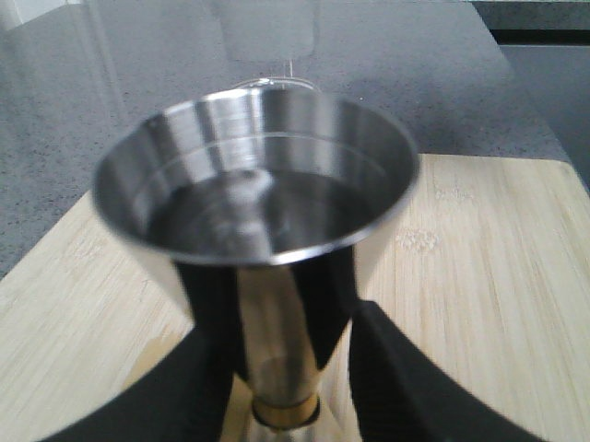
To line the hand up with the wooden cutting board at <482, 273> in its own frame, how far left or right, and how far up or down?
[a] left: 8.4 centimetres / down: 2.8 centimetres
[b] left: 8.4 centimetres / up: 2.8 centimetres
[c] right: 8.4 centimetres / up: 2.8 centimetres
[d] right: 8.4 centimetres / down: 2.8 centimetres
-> [d] right: 8.4 centimetres / down: 2.8 centimetres
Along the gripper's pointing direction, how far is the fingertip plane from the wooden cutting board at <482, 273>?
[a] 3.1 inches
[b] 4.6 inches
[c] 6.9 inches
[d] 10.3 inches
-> [a] 3.1 inches
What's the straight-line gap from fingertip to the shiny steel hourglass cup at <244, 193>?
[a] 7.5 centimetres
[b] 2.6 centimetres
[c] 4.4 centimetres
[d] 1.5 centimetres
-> [c] 4.4 centimetres
